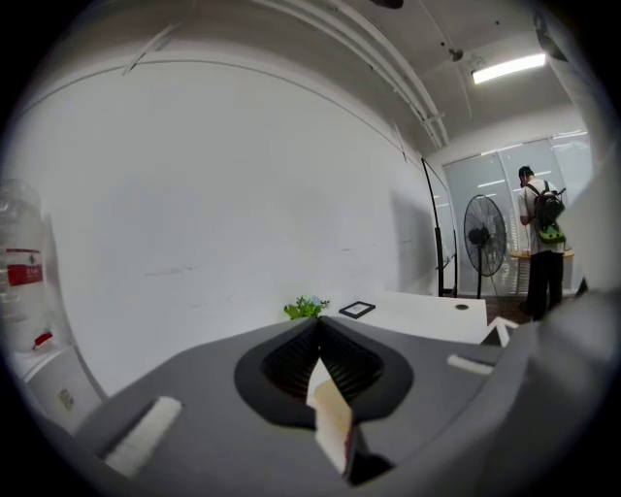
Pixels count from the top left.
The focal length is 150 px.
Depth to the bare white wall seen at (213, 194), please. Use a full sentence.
The range from the camera to the bare white wall seen at (213, 194) is 42.8 cm.

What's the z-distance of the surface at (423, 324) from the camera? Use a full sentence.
Seen from the camera, the surface at (423, 324) lies at a depth of 44.2 cm.

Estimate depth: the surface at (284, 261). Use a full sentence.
In this image, the depth of the surface at (284, 261) is roughly 55.4 cm.

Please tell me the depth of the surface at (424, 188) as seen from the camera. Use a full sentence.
From the viewpoint of this photo, the surface at (424, 188) is 170.8 cm away.

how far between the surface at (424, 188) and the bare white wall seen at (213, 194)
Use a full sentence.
A straight line from the surface at (424, 188) to the bare white wall seen at (213, 194) would be 241.4 cm long.

